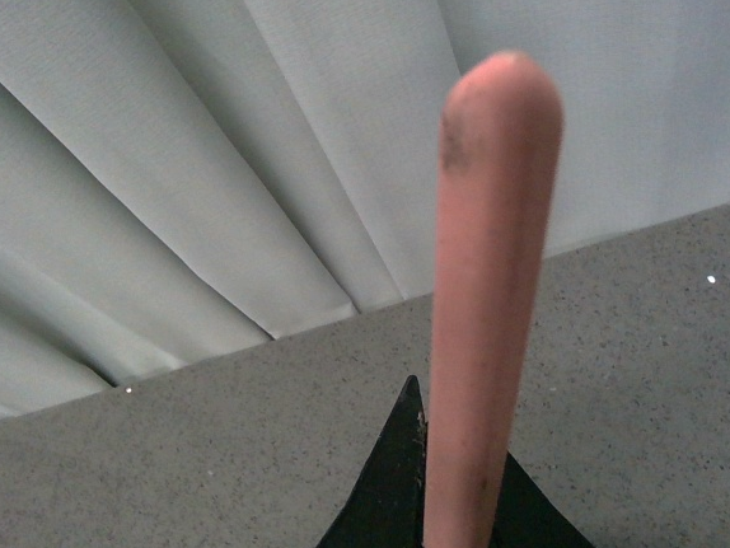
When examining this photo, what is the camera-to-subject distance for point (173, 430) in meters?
0.44

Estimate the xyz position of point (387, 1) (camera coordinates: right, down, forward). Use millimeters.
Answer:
(10, -127, 235)

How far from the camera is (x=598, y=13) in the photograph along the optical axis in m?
0.26

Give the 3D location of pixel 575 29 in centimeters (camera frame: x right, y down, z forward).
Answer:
(11.5, -13.3, 27.3)

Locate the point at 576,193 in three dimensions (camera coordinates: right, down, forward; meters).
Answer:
(0.155, -0.059, 0.367)

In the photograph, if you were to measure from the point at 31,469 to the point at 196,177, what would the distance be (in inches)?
14.67

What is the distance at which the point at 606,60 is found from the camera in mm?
281

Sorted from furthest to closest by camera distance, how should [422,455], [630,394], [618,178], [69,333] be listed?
1. [69,333]
2. [618,178]
3. [630,394]
4. [422,455]

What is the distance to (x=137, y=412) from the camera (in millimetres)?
469

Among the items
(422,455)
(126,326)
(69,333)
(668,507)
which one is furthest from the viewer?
(69,333)

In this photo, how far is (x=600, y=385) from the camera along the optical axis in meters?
0.32

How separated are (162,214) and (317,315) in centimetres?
16.4

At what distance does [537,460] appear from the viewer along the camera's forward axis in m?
0.31

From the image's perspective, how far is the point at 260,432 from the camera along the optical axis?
0.40 metres

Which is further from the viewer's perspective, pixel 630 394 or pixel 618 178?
pixel 618 178

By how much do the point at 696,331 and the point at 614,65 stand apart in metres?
0.17

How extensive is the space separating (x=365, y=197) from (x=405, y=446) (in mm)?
256

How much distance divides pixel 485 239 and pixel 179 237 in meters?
0.31

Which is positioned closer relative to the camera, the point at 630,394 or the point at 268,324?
the point at 630,394

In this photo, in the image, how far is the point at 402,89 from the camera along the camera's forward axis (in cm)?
26.8

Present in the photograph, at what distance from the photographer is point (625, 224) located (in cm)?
37.7

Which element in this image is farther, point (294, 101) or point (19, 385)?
point (19, 385)

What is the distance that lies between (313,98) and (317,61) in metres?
0.02
